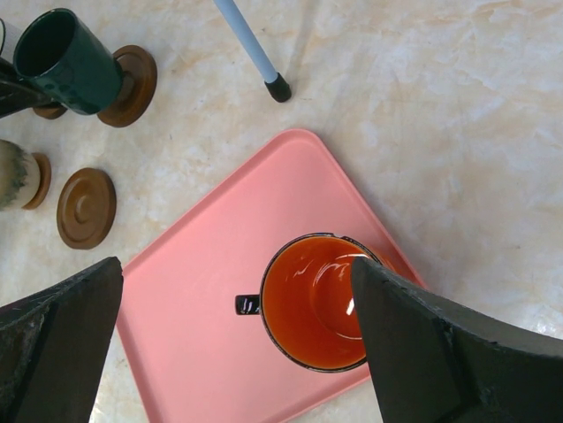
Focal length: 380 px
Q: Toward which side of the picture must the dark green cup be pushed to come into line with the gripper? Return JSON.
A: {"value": "right"}
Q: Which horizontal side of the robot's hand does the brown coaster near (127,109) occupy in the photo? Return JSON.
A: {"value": "left"}
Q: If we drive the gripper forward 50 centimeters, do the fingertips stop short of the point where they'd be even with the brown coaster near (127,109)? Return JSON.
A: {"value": false}
